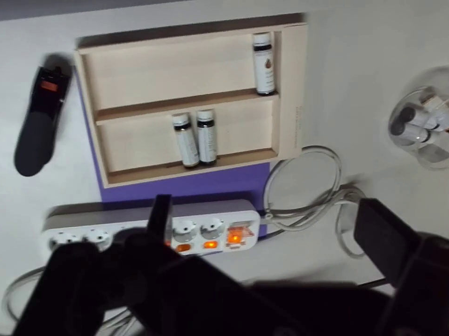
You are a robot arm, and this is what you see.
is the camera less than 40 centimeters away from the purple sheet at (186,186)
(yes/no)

No.

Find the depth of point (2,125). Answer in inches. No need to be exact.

About 16 inches.

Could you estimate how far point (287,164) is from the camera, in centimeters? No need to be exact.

About 55 centimeters.

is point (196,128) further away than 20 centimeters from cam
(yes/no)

Yes.

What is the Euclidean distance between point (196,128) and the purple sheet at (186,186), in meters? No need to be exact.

About 0.10 meters.

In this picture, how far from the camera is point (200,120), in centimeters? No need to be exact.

About 46 centimeters.

